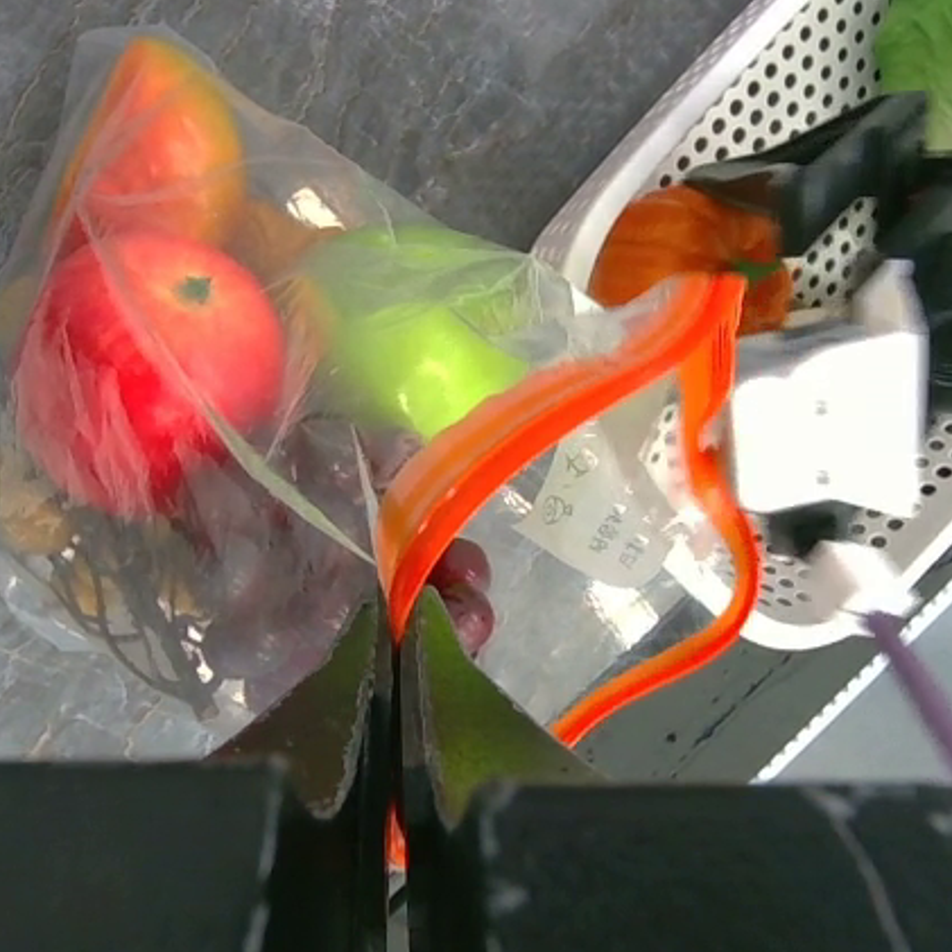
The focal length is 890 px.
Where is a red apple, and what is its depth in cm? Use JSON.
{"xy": [152, 331], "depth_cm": 23.6}
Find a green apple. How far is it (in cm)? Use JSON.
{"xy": [419, 342], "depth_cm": 25.1}
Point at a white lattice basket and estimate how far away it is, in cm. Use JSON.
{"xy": [790, 64], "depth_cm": 40.0}
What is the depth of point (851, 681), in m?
0.527
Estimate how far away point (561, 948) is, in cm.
3.0
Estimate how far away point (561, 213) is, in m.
0.362
